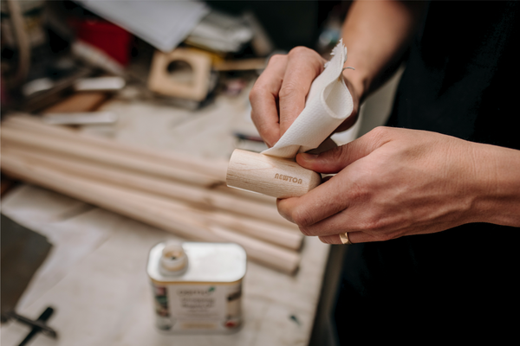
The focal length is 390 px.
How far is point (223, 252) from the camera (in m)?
0.392
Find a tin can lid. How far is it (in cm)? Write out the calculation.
Location: (201, 263)
Edge pixels: (147, 265), (246, 261)
Apparent size = sqrt((246 - 147)**2 + (265 - 261)**2) = 99 px
True size ~ 9.6 cm
Depth = focal length * true size / apparent size = 390 * 9.6 / 99 = 37.8 cm
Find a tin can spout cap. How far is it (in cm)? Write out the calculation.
Location: (173, 259)
Edge pixels: (172, 274), (175, 242)
Apparent size = sqrt((175 - 172)**2 + (274 - 242)**2) = 32 px
True size ~ 3.0 cm
Depth = focal length * true size / apparent size = 390 * 3.0 / 32 = 36.6 cm
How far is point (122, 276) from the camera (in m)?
0.462
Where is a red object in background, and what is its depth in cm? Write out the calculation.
Location: (105, 38)
Edge pixels: (73, 21), (129, 51)
Apparent size = sqrt((129 - 73)**2 + (51 - 21)**2) = 64 px
True size ~ 12.9 cm
Depth = focal length * true size / apparent size = 390 * 12.9 / 64 = 78.6 cm
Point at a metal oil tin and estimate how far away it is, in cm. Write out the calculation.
Location: (197, 285)
Edge pixels: (148, 262), (241, 307)
Apparent size = sqrt((241 - 148)**2 + (307 - 262)**2) = 103 px
True size ~ 10.0 cm
Depth = focal length * true size / apparent size = 390 * 10.0 / 103 = 37.9 cm
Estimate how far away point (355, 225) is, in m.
0.320
